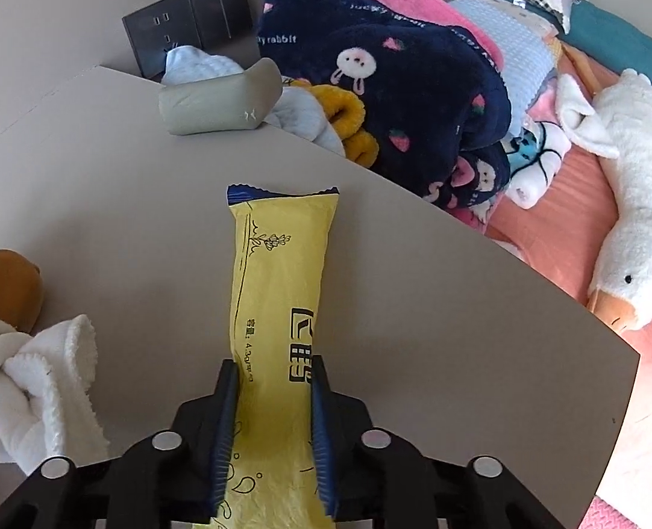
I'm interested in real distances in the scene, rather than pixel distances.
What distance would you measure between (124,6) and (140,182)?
0.265 metres

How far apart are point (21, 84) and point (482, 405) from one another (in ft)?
1.405

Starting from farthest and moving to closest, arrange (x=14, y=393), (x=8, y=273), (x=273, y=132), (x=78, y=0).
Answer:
1. (x=78, y=0)
2. (x=273, y=132)
3. (x=8, y=273)
4. (x=14, y=393)

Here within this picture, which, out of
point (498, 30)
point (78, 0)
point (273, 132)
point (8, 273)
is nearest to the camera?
point (8, 273)

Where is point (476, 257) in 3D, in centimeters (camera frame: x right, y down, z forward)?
(6.9, -0.3, 15.9)

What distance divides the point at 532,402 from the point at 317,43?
0.370 metres

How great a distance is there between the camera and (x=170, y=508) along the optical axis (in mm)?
59

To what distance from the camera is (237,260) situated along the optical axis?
133 mm

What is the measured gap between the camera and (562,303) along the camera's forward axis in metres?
0.147

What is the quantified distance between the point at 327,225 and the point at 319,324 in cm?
3.8

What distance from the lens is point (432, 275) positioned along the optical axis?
15.4 cm

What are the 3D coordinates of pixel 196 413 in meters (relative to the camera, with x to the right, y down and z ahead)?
(-0.033, 0.039, 0.088)

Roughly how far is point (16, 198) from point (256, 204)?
0.618 ft

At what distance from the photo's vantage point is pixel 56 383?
7.4 cm

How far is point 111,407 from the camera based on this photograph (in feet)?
0.388

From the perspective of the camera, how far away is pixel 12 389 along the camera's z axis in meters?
0.076

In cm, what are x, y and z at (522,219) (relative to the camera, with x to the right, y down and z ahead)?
(31.2, -7.1, 52.4)

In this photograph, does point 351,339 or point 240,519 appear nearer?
point 240,519

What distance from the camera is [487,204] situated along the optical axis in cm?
43.2

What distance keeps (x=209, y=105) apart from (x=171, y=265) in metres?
0.098

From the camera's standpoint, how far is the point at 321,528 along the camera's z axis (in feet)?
0.299

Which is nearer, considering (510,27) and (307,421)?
(307,421)

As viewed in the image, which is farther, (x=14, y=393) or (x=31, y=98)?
(x=31, y=98)
